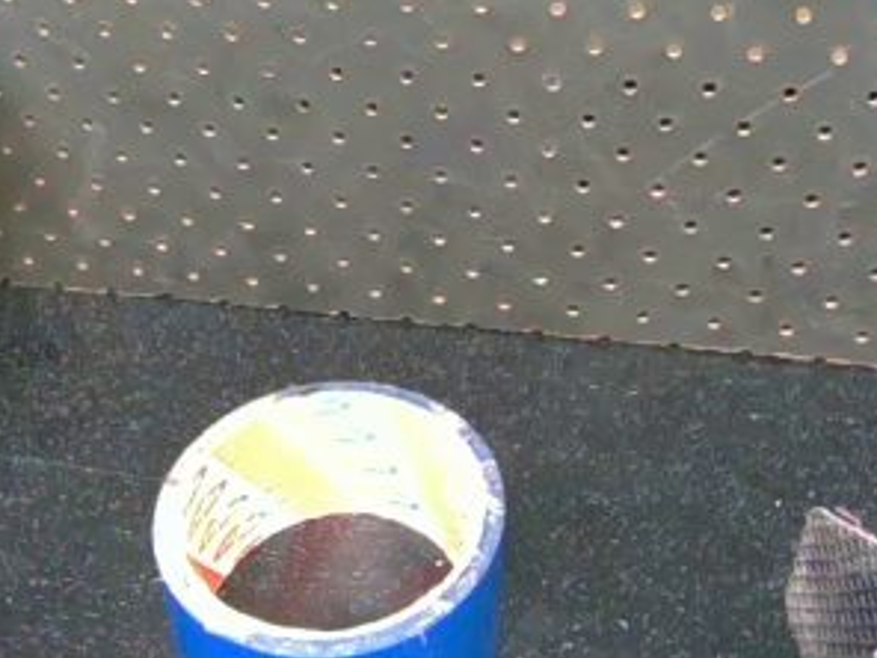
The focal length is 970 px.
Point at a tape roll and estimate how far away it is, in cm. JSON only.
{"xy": [330, 505], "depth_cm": 30.3}
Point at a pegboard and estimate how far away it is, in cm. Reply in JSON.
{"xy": [718, 31], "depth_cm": 31.5}
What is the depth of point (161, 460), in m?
0.332
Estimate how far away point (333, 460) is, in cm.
29.3
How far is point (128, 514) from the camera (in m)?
0.313
